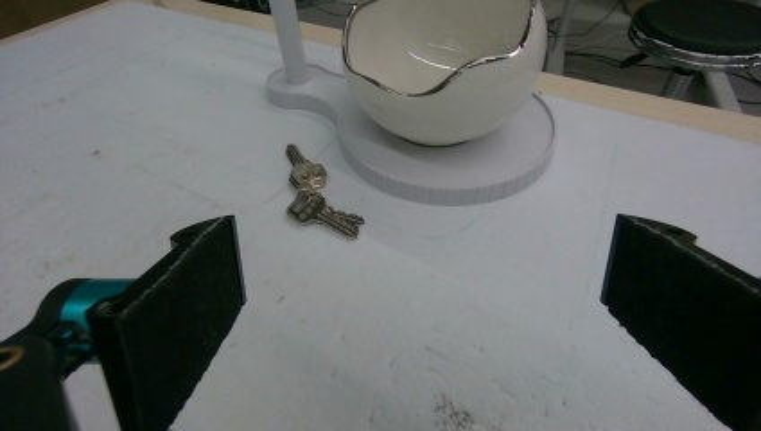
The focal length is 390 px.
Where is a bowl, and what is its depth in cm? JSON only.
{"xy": [446, 56], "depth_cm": 30.6}
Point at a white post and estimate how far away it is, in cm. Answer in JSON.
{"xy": [297, 76], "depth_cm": 34.5}
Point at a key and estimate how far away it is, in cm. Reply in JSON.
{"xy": [307, 178], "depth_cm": 27.4}
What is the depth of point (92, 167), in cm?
30.1
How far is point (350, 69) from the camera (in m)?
0.25
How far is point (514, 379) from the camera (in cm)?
18.3
